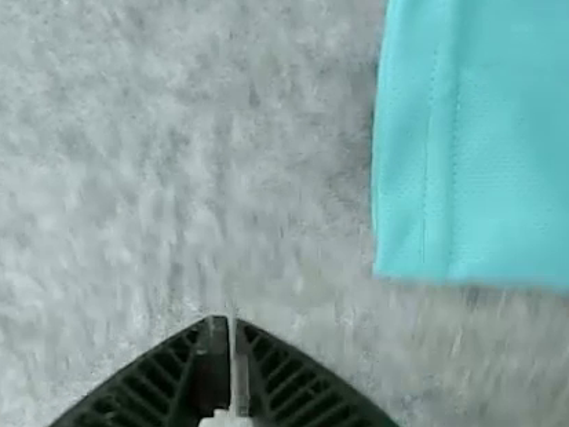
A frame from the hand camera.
pixel [507, 291] camera range: 0.19 metres
lens-to-pixel [547, 79] distance: 0.17 metres
pixel [507, 291]–pixel [205, 190] distance: 0.09 metres
straight-line distance pixel [172, 420] to pixel [94, 320]: 0.10 metres
